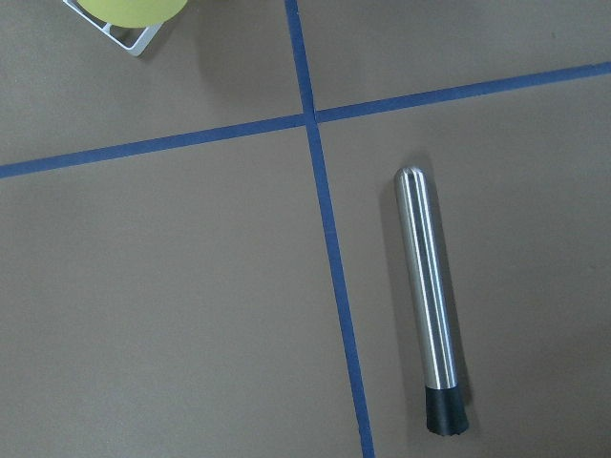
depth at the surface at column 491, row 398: 363 mm.
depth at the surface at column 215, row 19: 352 mm.
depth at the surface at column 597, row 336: 363 mm.
